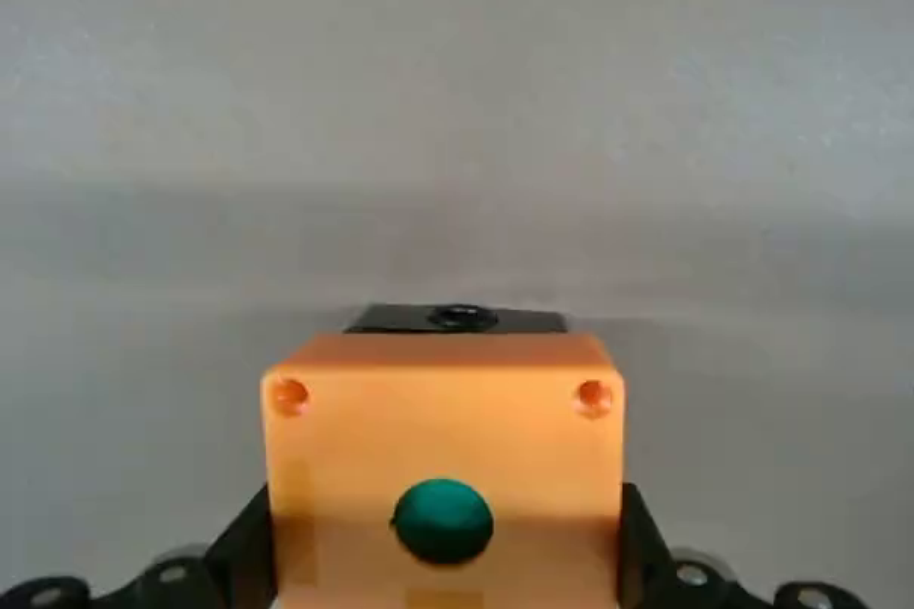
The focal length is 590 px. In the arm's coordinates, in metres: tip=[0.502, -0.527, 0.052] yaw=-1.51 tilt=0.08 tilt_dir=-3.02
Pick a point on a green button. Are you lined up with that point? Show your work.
Green button: pixel (440, 520)
Spot straight below the gripper: (455, 496)
Offset right in the image ≈ -0.002 m
Offset up in the image ≈ 0.008 m, after correcting for the viewing angle (in raw pixels, the point is below the landing spot)
Image right, in the arm's axes = (cos(yaw), sin(yaw)) = (cos(-1.51), sin(-1.51)) = (0.061, -0.998)
Image up, in the arm's axes = (-sin(yaw), cos(yaw)) = (0.998, 0.061)
Move = offset right · image right + offset up · image up = -0.002 · (0.061, -0.998) + 0.008 · (0.998, 0.061) = (0.008, 0.002) m
Goal = tip + move = (0.502, -0.527) + (0.008, 0.002) = (0.510, -0.525) m
Distance to move = √(0.008² + 0.002²) = 0.008 m
Lined up (within 0.02 m)? 0.008 < 0.02, so yes
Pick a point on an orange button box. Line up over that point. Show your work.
Orange button box: pixel (443, 434)
Spot straight below the gripper: (455, 496)
Offset right in the image ≈ 0.000 m
Offset up in the image ≈ 0.029 m
Image right, in the arm's axes = (cos(yaw), sin(yaw)) = (cos(-1.51), sin(-1.51)) = (0.061, -0.998)
Image up, in the arm's axes = (-sin(yaw), cos(yaw)) = (0.998, 0.061)
Move = offset right · image right + offset up · image up = 0.000 · (0.061, -0.998) + 0.029 · (0.998, 0.061) = (0.029, 0.002) m
Goal = tip + move = (0.502, -0.527) + (0.029, 0.002) = (0.531, -0.525) m
Distance to move = √(0.029² + 0.002²) = 0.029 m
Lined up before moving (within 0.02 m)? 0.029 ≥ 0.02, so no
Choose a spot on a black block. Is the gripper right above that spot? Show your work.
Black block: pixel (455, 319)
Spot straight below the gripper: (455, 496)
Offset right in the image ≈ -0.002 m
Offset up in the image ≈ 0.039 m
Image right, in the arm's axes = (cos(yaw), sin(yaw)) = (cos(-1.51), sin(-1.51)) = (0.061, -0.998)
Image up, in the arm's axes = (-sin(yaw), cos(yaw)) = (0.998, 0.061)
Move = offset right · image right + offset up · image up = -0.002 · (0.061, -0.998) + 0.039 · (0.998, 0.061) = (0.039, 0.004) m
Goal = tip + move = (0.502, -0.527) + (0.039, 0.004) = (0.541, -0.523) m
Distance to move = √(0.039² + 0.004²) = 0.039 m
Lined up (within 0.02 m)? 0.039 ≥ 0.02, so no
